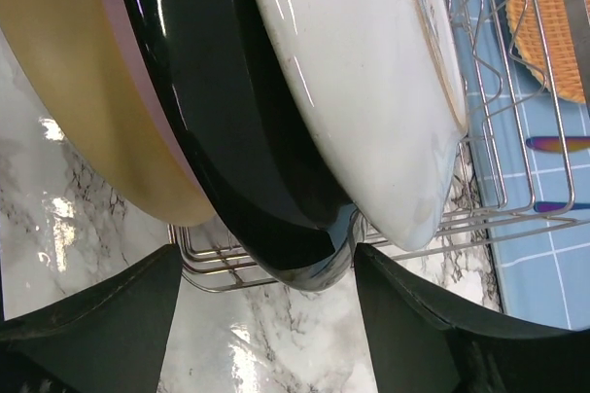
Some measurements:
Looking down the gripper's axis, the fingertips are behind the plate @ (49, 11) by 3 cm.
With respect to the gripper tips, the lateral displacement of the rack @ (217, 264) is 4 cm left.
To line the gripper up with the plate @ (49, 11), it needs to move 6 cm left.
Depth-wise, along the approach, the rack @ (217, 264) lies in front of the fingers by 7 cm.
